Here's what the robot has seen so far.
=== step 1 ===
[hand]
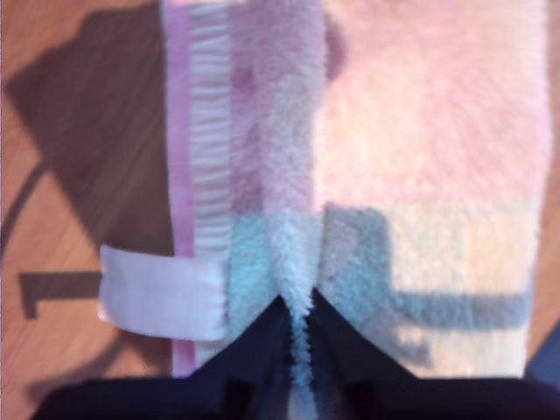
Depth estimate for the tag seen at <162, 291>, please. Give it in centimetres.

14.9 centimeters

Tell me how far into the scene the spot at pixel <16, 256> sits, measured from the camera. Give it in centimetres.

15.0 centimeters

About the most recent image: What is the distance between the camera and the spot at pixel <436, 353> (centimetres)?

15.6 centimeters

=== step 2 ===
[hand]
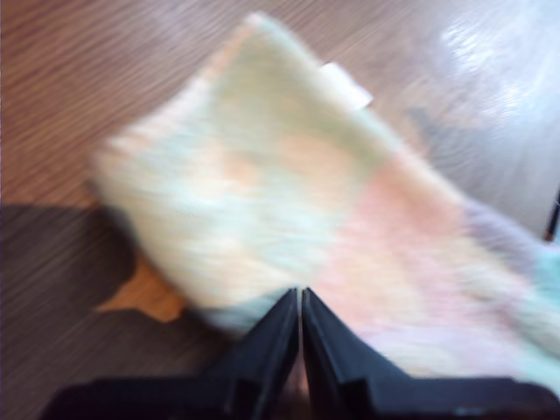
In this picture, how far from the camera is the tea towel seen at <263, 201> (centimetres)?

15.1 centimeters

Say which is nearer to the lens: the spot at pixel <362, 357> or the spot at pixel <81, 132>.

the spot at pixel <362, 357>

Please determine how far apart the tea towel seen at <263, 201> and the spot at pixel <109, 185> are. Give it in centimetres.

5.4 centimeters

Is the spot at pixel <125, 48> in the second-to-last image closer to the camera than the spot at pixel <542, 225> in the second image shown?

yes

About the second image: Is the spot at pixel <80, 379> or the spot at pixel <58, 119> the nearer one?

the spot at pixel <80, 379>

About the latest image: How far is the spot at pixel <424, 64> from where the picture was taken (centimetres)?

26.4 centimeters

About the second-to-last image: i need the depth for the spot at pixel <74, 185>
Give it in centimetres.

14.7 centimeters

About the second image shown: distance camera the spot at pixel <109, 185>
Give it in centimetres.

13.0 centimeters

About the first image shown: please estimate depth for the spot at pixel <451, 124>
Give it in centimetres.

14.8 centimeters

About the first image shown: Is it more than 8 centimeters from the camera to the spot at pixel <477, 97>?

yes

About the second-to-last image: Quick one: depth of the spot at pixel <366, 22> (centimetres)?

13.8 centimeters

